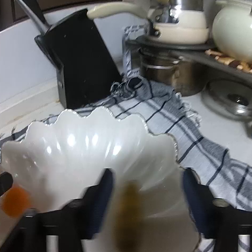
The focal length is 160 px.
**Question:** Depth comparison between the cream kettle at <246, 33> and the surface at <206, 86>: which is farther?
**Answer:** the surface at <206, 86>

**Question:** How far back from the lens is the surface at <74, 43>?
**Answer:** approximately 30 centimetres

**Question:** how far away is the blurred banana at <127, 221> from the camera in this shot
**Answer:** approximately 18 centimetres

**Question:** Are the camera and the bowl at <81, 148> separated by more than 50 centimetres?
**Answer:** no

**Question:** Would the surface at <196, 25> be more than 10 centimetres from the camera in this shot?
**Answer:** yes

